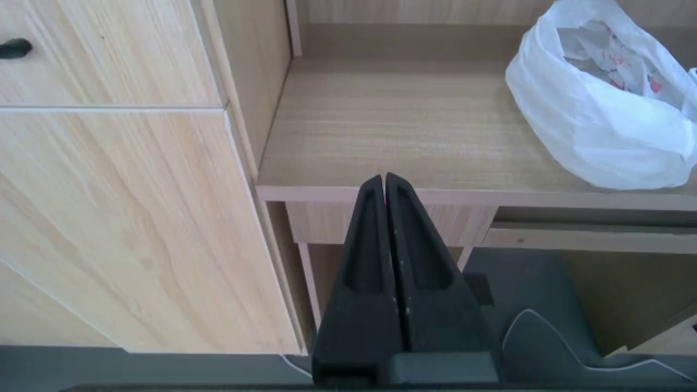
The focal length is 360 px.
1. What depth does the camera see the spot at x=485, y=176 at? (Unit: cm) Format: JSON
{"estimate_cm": 45.9}
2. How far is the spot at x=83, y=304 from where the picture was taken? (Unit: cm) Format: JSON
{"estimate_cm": 64.7}
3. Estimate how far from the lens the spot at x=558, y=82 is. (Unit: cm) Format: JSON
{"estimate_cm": 41.7}
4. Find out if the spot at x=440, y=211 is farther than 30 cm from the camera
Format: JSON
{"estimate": true}
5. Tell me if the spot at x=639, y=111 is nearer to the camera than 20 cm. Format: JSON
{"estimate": false}
